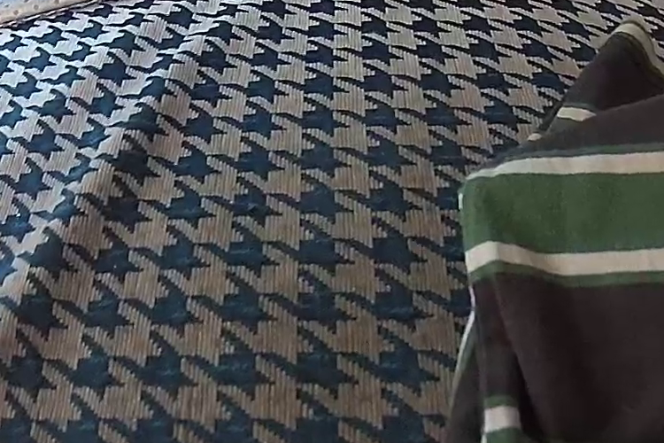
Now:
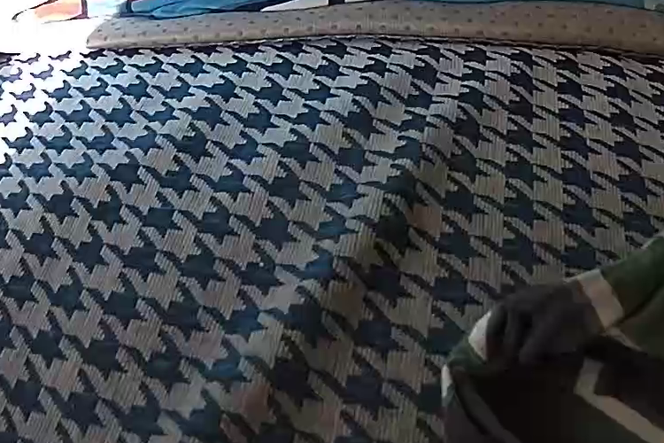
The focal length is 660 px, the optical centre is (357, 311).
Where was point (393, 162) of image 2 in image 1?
[137, 101]
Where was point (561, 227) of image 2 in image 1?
[299, 133]
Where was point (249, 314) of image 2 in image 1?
[5, 262]
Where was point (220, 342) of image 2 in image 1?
out of view
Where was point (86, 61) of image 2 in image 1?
out of view
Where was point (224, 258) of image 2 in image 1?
out of view
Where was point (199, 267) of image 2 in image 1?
out of view
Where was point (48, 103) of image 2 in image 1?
out of view
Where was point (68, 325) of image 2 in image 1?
out of view
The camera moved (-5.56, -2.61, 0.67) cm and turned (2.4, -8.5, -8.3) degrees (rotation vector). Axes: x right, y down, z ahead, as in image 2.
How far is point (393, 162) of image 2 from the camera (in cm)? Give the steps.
In image 1: (137, 101)
Lens distortion: too large to triangulate
Estimated depth ≈ 26.8 cm
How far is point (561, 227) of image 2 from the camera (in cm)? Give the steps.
In image 1: (299, 133)
Lens distortion: too large to triangulate
Estimated depth ≈ 24.9 cm
